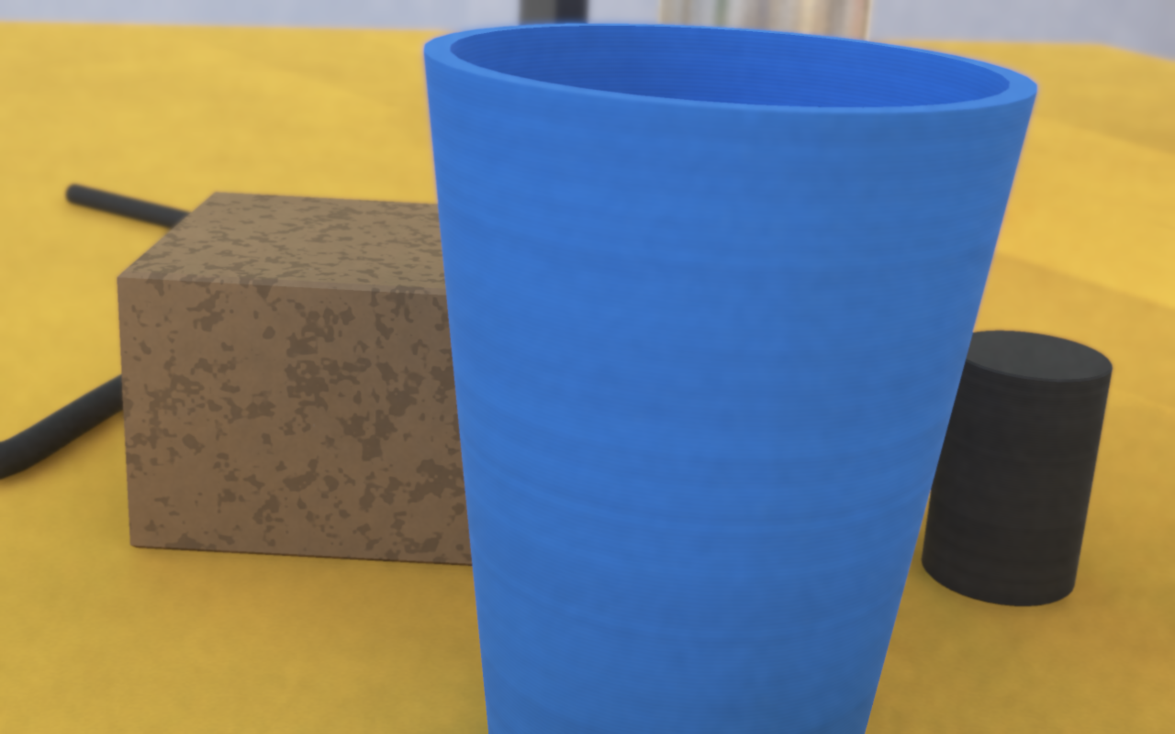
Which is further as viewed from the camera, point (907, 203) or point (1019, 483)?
point (1019, 483)

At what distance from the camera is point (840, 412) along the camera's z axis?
155 millimetres

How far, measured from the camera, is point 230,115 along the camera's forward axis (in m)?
0.623

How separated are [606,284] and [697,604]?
3.8 centimetres

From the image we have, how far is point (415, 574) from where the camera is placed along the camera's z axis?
0.801 ft

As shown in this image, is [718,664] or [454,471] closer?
[718,664]

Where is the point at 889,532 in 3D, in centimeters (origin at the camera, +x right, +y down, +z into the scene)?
(3.4, 1.9, 16.9)

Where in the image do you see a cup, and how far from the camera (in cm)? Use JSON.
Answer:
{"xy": [705, 355], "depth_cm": 15.0}

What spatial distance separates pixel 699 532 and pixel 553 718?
33 mm

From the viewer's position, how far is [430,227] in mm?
269

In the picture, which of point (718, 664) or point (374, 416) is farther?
point (374, 416)

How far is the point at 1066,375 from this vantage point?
0.234 metres

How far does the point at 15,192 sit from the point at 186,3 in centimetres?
293.6

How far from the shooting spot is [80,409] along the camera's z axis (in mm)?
289

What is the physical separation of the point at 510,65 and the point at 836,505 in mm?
70

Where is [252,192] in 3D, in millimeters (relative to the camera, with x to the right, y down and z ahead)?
(-109, -57, 494)

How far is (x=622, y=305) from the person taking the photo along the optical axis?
150mm

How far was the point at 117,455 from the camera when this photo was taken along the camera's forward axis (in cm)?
28.3
